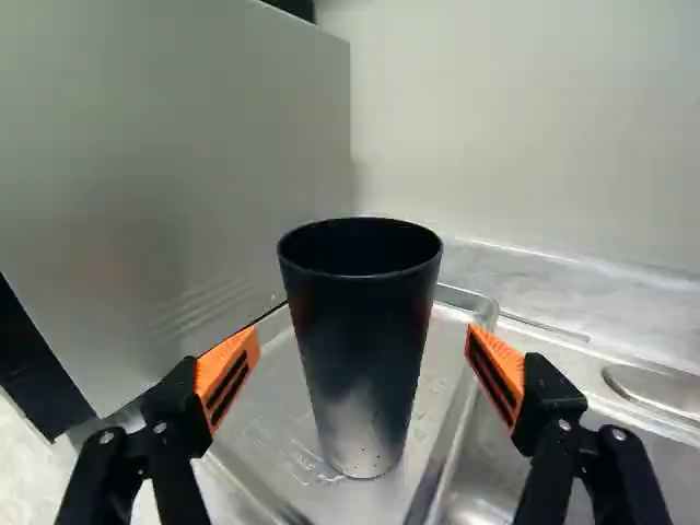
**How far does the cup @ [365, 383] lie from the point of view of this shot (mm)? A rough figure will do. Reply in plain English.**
The image puts the cup @ [365, 383] at a depth of 135 mm.

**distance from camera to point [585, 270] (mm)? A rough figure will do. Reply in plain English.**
In camera coordinates, point [585, 270] has a depth of 316 mm.

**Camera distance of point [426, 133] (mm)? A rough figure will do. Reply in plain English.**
Point [426, 133] has a depth from the camera of 372 mm.

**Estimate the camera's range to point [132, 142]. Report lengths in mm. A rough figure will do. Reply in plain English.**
Along the camera's viewing axis, point [132, 142] is 168 mm out.

